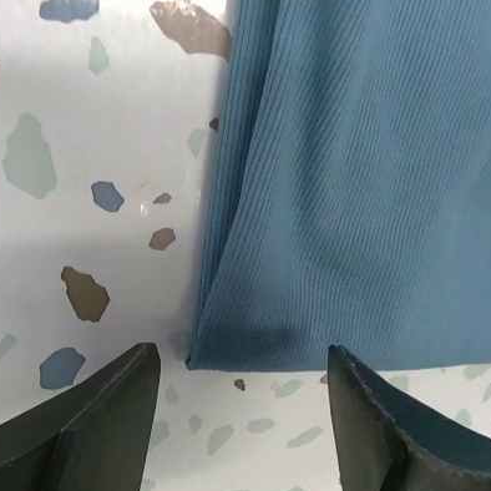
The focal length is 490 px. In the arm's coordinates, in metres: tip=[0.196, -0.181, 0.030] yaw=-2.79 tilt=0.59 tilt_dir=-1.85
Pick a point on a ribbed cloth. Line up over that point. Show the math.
Ribbed cloth: at (439, 157)
Spot straight below the gripper: (223, 326)
Gap right in the picture ~ 0.084 m
Gap up in the picture ~ 0.052 m
Picture right, in the arm's axes = (cos(yaw), sin(yaw)) = (cos(-2.79), sin(-2.79)) = (-0.939, -0.344)
Picture up, in the arm's axes = (-sin(yaw), cos(yaw)) = (0.344, -0.939)
Move = gap right * picture right + gap up * picture up = 0.084 * (-0.939, -0.344) + 0.052 * (0.344, -0.939) = (-0.061, -0.078) m
Goal = tip + move = (0.196, -0.181) + (-0.061, -0.078) = (0.135, -0.259) m
Distance to move = sqrt((-0.061)**2 + (-0.078)**2) = 0.099 m
Lined up before the move (within 0.02 m)? 0.099 >= 0.02, so no
